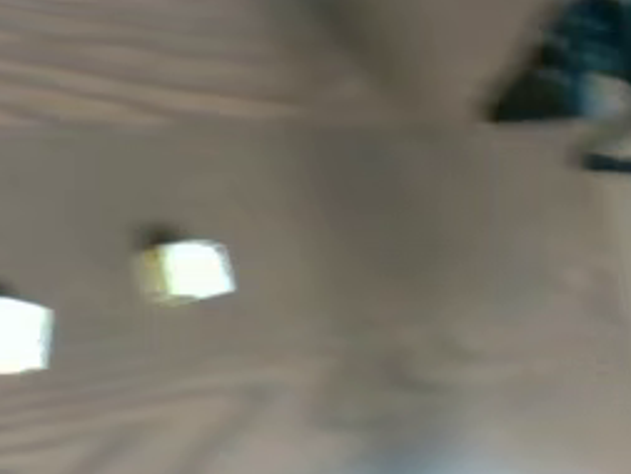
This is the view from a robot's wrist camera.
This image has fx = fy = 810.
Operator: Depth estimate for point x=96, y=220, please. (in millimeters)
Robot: Roughly 460 millimeters
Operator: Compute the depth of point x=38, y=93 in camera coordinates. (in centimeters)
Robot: Roughly 45.1 centimeters
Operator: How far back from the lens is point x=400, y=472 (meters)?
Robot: Roughly 0.610 meters
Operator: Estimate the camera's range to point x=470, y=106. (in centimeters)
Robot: Roughly 82.2 centimeters
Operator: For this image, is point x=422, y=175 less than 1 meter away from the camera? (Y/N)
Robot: Y
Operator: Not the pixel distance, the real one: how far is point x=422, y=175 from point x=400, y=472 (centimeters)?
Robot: Roughly 26.1 centimeters
